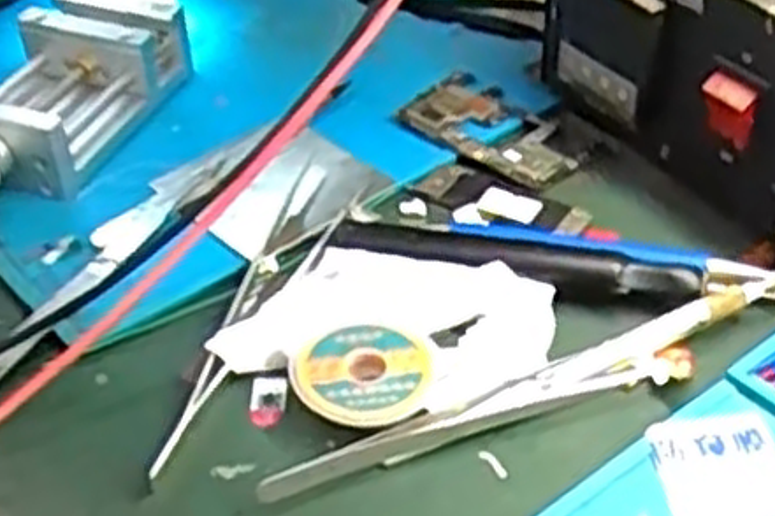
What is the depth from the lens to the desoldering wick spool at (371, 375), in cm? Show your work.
Edges: (288, 375), (436, 375)
True size across the view ~ 4.5 cm
Size in pixels = 436 - 288 = 148 px
Focal length ~ 1190 px
Distance = focal length * true size / size in pixels = 1190 * 4.5 / 148 = 36.2 cm
